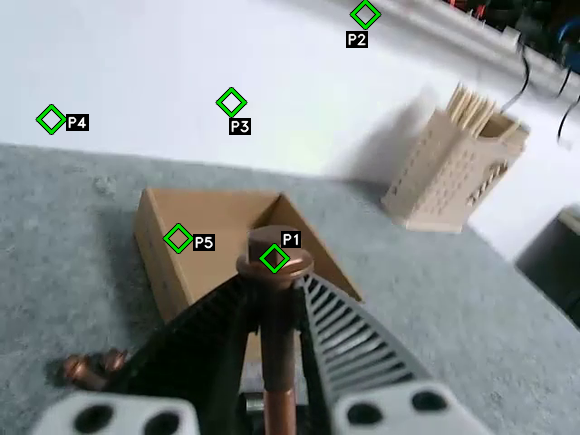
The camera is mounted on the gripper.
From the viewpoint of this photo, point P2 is 48.1 centimeters away.
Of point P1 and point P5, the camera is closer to point P1.
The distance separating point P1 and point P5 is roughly 29.2 centimeters.
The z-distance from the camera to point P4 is 41.3 centimeters.
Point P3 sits 48.4 centimeters from the camera.
